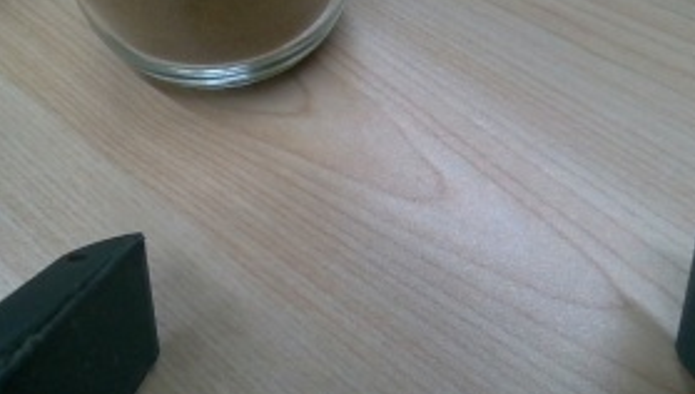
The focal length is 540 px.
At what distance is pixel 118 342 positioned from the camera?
0.223ft

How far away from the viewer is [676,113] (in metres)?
0.107

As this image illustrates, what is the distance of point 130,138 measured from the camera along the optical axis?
4.21 inches

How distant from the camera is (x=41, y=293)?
62mm

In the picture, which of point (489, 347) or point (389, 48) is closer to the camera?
point (489, 347)

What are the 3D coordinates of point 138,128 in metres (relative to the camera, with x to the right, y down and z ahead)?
(-0.041, -0.013, 0.108)

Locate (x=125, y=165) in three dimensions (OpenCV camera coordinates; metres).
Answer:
(-0.042, -0.006, 0.104)

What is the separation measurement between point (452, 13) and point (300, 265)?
68 mm

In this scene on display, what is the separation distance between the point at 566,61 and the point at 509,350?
0.212 feet

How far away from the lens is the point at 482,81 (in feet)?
0.368

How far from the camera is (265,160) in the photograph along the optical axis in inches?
4.07

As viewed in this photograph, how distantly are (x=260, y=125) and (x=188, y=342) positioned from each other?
44 millimetres

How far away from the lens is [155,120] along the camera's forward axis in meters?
0.109

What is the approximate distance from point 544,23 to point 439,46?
25 millimetres

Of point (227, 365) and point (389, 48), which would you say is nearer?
point (227, 365)

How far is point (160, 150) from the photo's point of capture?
105 millimetres

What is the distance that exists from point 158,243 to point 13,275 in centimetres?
2.5

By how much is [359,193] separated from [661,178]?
0.057 m

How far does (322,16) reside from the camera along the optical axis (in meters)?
0.107

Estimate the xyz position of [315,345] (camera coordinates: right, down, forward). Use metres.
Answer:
(-0.005, 0.024, 0.086)
